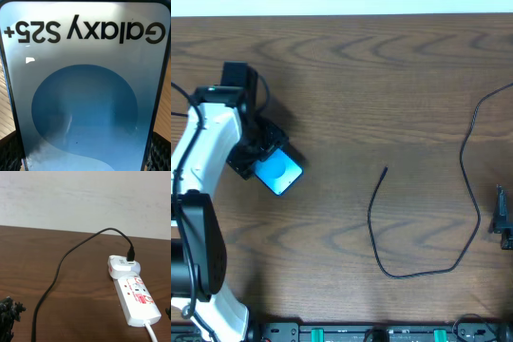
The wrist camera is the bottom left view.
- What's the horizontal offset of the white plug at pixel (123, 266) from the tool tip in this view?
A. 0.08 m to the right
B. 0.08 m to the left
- A. 0.08 m to the right
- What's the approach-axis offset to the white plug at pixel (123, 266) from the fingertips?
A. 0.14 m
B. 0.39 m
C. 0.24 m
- C. 0.24 m
